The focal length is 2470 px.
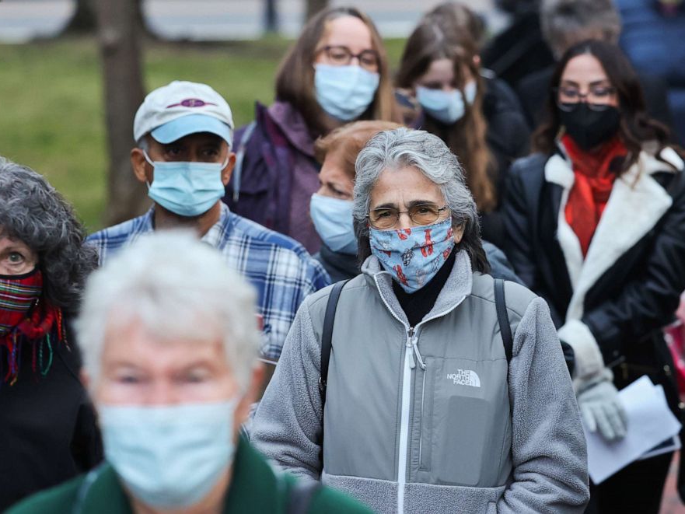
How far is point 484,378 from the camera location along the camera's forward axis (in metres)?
7.05

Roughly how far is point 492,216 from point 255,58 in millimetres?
24249

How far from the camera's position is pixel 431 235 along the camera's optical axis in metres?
7.50

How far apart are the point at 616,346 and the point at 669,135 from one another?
131 centimetres

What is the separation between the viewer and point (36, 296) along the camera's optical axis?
24.6 ft

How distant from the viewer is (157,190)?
924cm

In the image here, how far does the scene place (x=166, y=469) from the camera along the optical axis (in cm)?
452

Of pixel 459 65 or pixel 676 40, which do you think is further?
pixel 676 40

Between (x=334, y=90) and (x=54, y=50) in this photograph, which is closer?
(x=334, y=90)

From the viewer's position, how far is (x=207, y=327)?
460 cm

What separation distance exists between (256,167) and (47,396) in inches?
138

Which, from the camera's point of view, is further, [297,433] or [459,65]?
[459,65]

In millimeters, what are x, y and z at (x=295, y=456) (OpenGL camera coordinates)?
(-138, -590, -7304)

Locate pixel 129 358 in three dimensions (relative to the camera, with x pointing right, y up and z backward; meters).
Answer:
(-0.39, -0.19, -4.56)

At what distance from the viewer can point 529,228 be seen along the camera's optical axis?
10.6 meters

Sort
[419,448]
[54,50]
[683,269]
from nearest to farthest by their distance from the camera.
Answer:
[419,448], [683,269], [54,50]

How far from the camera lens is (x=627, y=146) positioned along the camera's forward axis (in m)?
10.5

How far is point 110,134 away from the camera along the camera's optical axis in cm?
2060

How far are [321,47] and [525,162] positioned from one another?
1.19 m

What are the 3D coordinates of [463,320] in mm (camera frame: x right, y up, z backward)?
(356, -187, -7248)

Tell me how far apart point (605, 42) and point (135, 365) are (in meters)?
6.63

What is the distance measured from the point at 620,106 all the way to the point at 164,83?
781 inches

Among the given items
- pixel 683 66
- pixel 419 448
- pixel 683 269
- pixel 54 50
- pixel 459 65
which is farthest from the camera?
pixel 54 50
